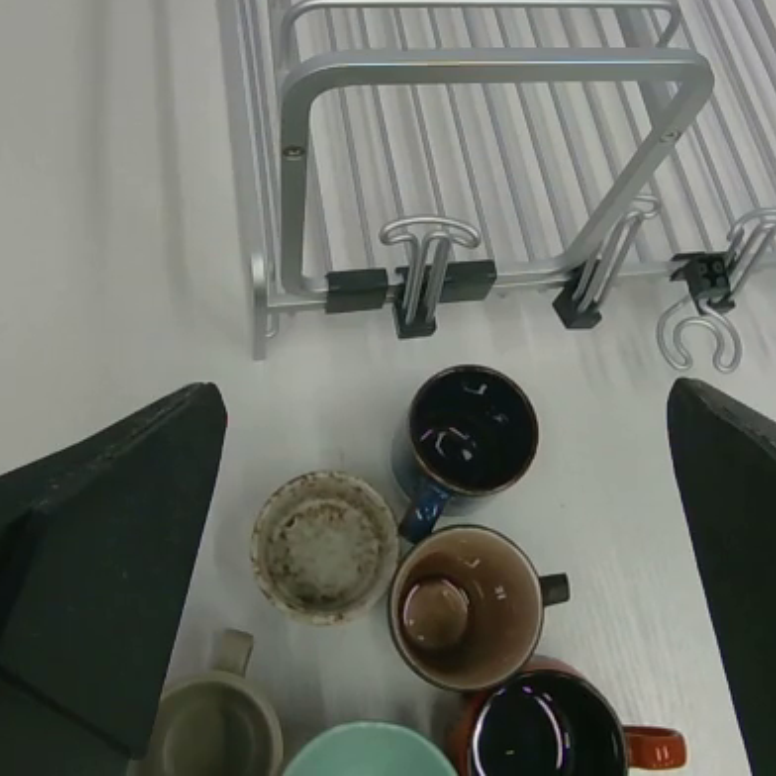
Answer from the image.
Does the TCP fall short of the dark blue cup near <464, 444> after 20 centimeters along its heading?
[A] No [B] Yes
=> [A]
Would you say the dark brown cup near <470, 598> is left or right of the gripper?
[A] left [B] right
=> [B]
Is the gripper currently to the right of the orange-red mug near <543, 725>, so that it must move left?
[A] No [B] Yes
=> [A]
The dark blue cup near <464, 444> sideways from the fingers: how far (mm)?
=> Right by 12 millimeters.
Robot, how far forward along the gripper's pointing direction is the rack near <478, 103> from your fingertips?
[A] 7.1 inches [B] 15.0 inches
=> [B]
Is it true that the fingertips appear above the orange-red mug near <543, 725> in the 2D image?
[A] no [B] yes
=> [B]
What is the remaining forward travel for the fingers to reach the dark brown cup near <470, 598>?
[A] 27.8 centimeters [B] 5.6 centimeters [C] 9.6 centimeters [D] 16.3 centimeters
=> [B]
